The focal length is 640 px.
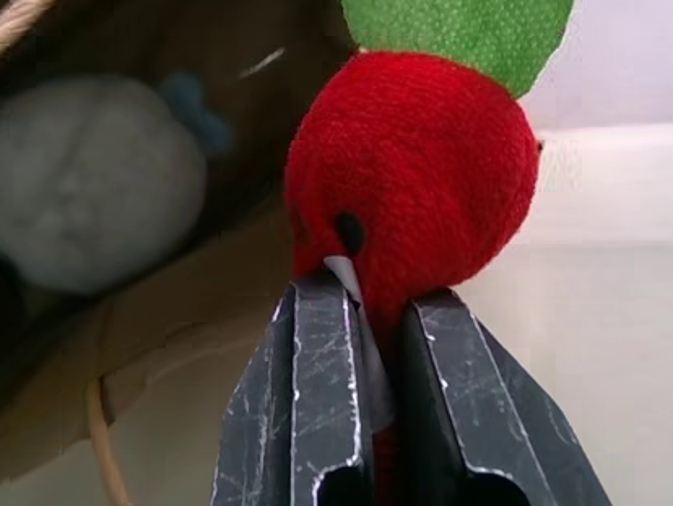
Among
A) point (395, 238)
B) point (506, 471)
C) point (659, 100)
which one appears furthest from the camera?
point (659, 100)

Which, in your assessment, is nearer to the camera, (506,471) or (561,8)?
(506,471)

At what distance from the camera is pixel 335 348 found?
0.232 ft

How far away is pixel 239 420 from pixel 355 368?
13 mm

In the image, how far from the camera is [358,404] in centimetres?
6.4

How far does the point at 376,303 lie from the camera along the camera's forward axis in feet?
0.272

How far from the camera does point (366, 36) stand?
0.337ft

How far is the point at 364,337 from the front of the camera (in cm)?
8.2

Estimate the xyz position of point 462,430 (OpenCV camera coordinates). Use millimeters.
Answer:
(12, 17, 63)

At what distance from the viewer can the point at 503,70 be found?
99 mm

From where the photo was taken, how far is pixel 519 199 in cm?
9.3

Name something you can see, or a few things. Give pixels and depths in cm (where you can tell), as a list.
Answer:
- grey plush toy (83, 178)
- red plush toy (412, 178): 8.4 cm

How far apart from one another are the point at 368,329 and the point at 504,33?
0.052 metres

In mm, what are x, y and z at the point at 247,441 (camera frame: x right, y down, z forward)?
(-9, 18, 63)

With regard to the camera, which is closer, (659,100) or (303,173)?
(303,173)

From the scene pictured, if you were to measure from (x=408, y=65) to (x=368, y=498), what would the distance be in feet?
0.199

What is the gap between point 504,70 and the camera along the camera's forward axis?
0.099 metres
